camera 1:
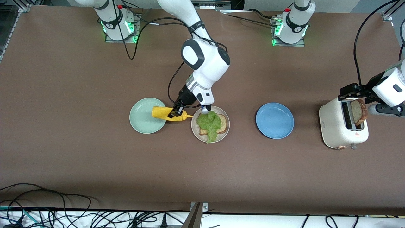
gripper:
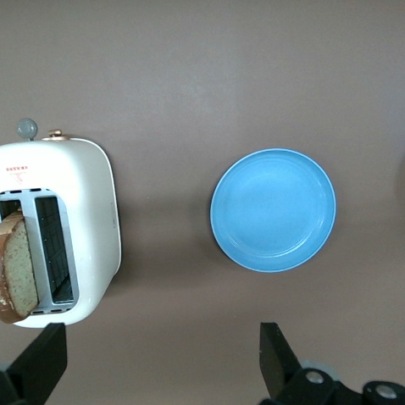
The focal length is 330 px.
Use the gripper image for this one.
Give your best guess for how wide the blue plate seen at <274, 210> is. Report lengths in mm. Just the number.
198
